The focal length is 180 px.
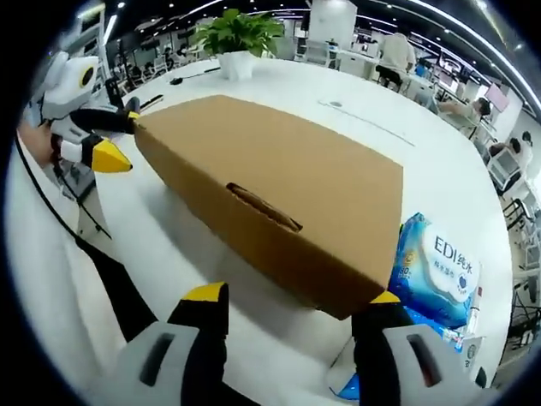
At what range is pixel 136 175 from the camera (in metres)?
0.290

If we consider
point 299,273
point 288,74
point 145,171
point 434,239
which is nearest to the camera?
point 299,273

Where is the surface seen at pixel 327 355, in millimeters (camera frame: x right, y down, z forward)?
(54, 154, 126)

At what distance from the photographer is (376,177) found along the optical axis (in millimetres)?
119

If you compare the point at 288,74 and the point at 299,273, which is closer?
the point at 299,273

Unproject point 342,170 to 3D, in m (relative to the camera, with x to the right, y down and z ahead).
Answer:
(0.051, -0.023, 0.119)

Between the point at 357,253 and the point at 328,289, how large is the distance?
26 millimetres

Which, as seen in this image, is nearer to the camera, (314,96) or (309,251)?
(309,251)

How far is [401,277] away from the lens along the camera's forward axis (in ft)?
0.409

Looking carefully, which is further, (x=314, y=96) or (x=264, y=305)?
(x=314, y=96)

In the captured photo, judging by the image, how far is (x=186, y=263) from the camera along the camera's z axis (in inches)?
7.56

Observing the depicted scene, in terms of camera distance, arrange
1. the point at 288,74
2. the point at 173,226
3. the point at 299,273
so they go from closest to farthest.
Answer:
the point at 299,273 → the point at 173,226 → the point at 288,74

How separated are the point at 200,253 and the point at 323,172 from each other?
166 millimetres

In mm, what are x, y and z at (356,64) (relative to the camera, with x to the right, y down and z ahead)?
(1303, -2216, 1992)

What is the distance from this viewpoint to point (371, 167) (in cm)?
13.0

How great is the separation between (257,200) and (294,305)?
0.131 m

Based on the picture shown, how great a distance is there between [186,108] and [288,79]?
1.847 ft

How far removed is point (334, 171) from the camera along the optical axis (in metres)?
0.117

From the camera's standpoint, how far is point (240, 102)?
0.743 ft

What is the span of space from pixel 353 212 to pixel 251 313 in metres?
0.144

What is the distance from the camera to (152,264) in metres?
0.189

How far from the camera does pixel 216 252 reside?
0.201 metres
